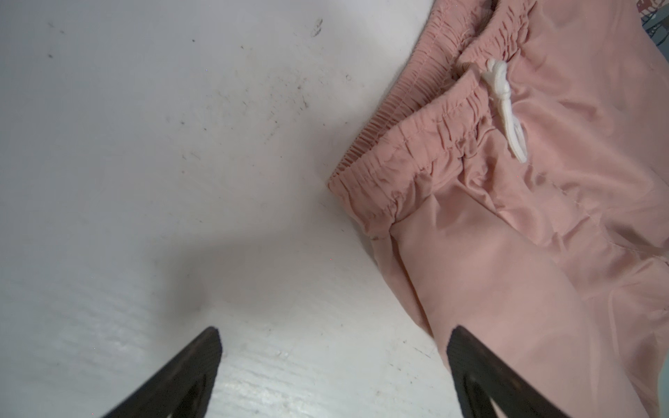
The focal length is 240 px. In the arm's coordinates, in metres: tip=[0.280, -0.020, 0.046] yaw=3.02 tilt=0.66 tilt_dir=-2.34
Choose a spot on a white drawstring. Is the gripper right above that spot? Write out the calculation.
White drawstring: at (493, 76)
Going straight down, the gripper lands at: (300, 305)
Offset right in the picture ~ 0.122 m
Offset up in the picture ~ 0.133 m
Picture right, in the arm's axes = (cos(yaw), sin(yaw)) = (cos(3.02), sin(3.02)) = (-0.993, 0.121)
Picture up, in the arm's axes = (-sin(yaw), cos(yaw)) = (-0.121, -0.993)
Move = offset right * picture right + offset up * picture up = 0.122 * (-0.993, 0.121) + 0.133 * (-0.121, -0.993) = (-0.137, -0.117) m
Goal = tip + move = (0.280, -0.020) + (-0.137, -0.117) = (0.143, -0.137) m
Length of the move = sqrt((-0.137)**2 + (-0.117)**2) = 0.180 m
Lined up (within 0.02 m)? 0.180 >= 0.02, so no
